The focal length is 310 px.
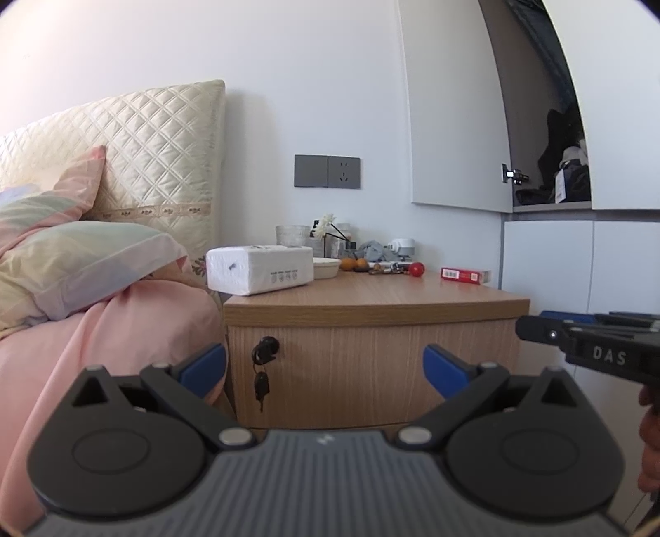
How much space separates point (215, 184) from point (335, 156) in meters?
0.31

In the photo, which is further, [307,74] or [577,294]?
[307,74]

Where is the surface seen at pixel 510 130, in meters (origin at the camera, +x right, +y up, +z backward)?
(0.587, 0.460, -0.771)

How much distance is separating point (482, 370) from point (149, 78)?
1.00 meters

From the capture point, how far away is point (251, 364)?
1.110 ft

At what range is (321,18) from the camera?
27.00 inches

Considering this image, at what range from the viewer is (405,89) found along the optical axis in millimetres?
744

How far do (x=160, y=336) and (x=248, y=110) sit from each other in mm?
634

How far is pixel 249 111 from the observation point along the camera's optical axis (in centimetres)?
70.7

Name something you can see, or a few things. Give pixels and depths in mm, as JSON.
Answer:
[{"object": "drawer", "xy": [371, 371], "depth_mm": 353}, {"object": "key", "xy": [260, 386], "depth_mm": 315}, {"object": "lock", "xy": [266, 349], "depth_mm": 320}, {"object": "pillow", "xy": [83, 264], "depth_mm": 289}, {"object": "bed", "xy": [103, 330], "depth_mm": 251}]

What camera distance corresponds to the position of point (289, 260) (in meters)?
0.42

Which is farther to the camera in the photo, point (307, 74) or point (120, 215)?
point (307, 74)

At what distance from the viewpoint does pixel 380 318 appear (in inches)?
13.27

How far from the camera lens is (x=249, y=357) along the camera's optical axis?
1.107 ft

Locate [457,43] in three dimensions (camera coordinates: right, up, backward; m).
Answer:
(0.424, 0.752, -0.716)

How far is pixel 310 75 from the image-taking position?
713mm

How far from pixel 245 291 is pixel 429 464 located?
0.33 meters

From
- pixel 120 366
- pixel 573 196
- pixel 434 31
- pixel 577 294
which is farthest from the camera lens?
pixel 434 31
